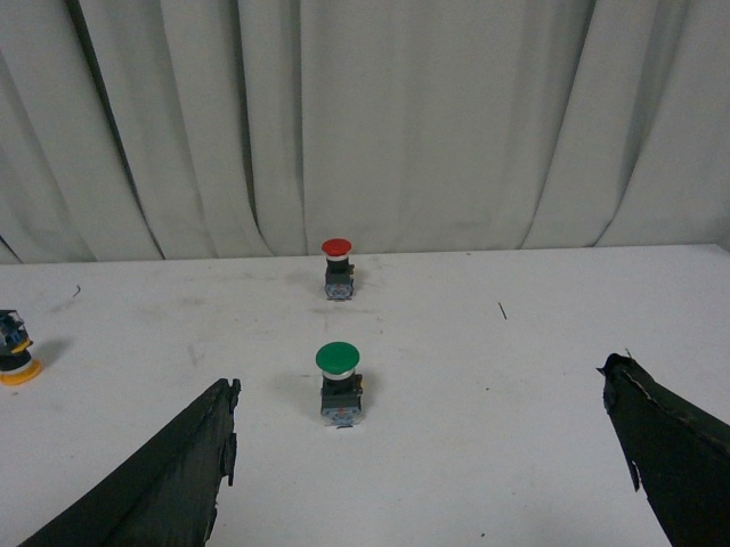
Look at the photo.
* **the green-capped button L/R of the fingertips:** left
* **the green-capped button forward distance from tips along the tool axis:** 9.0 inches
